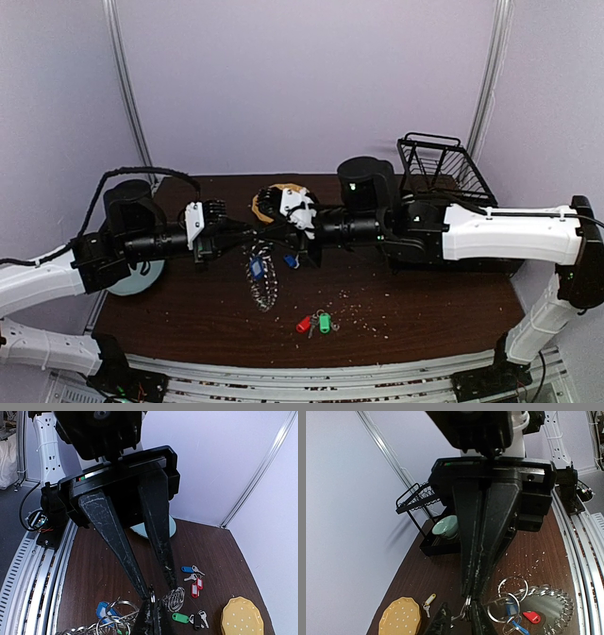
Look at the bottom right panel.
Would moving the gripper 0.17 meters in its pointing direction leave it still before the yellow-tagged key @ (428, 601)? Write 1 for yes and 0 for no.
1
What lateral correction lines the TCP up with the yellow-tagged key @ (428, 601)? (Unit: m) A rough figure will do. Count left as positive.
0.11
